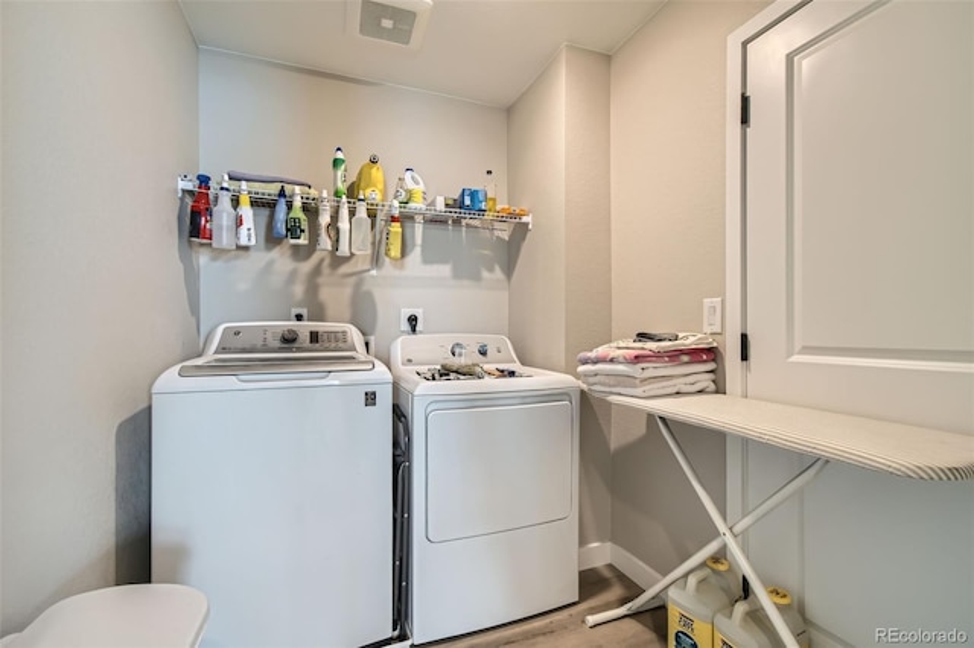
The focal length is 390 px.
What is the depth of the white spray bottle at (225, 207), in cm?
160.4
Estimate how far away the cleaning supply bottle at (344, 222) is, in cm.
178.8
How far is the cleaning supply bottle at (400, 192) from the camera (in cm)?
192.9
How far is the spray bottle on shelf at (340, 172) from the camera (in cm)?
184.4
